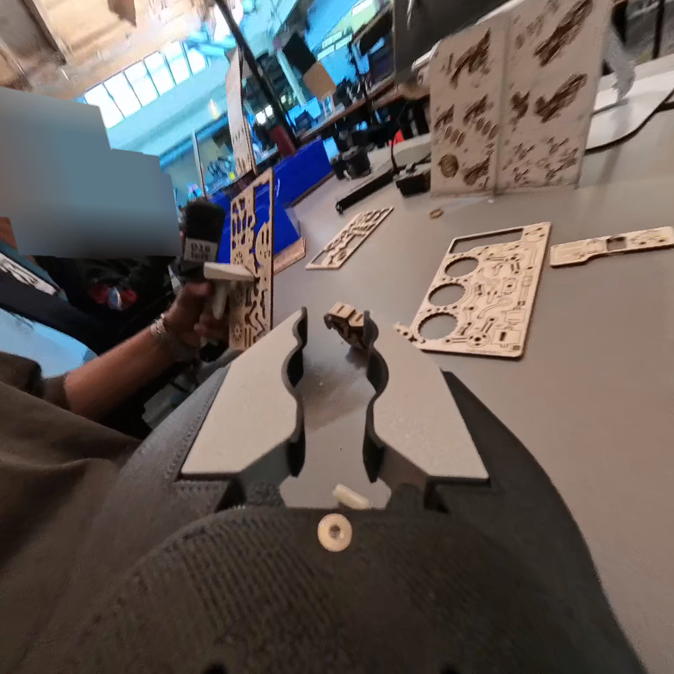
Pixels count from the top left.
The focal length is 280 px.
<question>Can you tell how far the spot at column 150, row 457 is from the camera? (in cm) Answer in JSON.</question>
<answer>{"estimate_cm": 6.6}</answer>
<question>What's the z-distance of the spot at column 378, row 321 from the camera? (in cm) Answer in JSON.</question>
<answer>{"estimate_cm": 12.3}</answer>
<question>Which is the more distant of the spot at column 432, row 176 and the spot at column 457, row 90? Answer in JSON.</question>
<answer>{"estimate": "spot at column 432, row 176"}</answer>
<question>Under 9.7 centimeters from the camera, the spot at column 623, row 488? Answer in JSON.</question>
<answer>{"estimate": false}</answer>
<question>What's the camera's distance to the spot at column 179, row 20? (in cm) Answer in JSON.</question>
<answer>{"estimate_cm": 445.1}</answer>
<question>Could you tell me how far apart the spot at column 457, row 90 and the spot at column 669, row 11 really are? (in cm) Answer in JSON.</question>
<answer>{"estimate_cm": 403.6}</answer>
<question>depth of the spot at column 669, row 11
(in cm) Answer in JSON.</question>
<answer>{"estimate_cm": 231.7}</answer>
